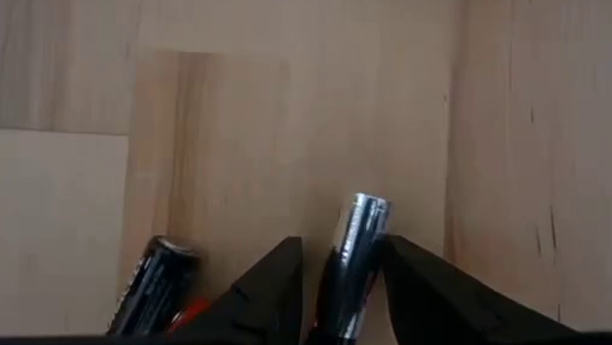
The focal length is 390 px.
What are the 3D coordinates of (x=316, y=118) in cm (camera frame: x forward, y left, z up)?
(11.4, -0.3, 1.5)

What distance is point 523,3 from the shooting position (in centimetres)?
11.5

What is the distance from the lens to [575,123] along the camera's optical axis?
0.11 meters

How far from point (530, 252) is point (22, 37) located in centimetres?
16.2

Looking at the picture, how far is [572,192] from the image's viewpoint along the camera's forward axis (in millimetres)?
110

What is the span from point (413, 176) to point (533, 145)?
36mm

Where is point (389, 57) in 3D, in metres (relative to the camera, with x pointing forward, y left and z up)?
(0.115, -0.024, 0.033)

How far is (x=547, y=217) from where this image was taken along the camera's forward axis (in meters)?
0.11

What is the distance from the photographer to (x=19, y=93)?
0.382ft

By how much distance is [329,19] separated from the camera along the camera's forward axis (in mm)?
116

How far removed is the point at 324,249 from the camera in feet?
0.36

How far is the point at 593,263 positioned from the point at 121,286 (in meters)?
0.14

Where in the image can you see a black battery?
(152, 285)

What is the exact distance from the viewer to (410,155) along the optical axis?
11.2cm

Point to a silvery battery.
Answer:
(347,281)
